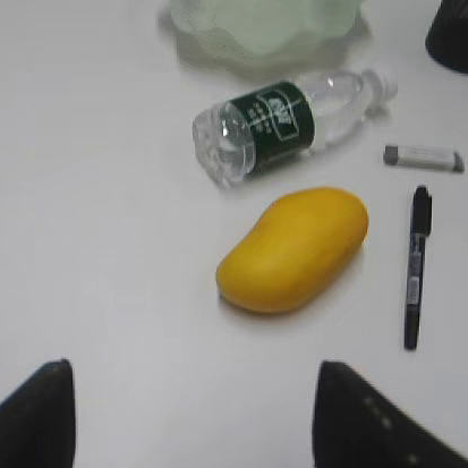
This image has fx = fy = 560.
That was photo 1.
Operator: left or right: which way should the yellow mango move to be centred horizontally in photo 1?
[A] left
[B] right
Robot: A
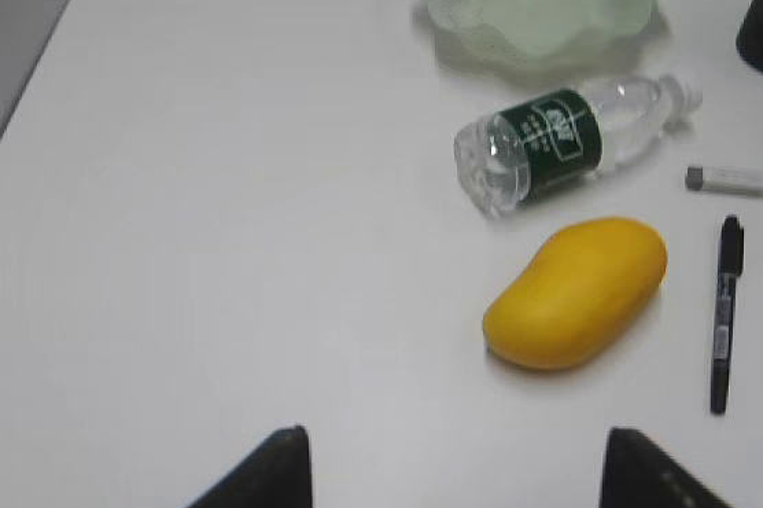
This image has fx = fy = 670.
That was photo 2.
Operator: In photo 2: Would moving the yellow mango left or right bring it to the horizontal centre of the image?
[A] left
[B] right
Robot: A
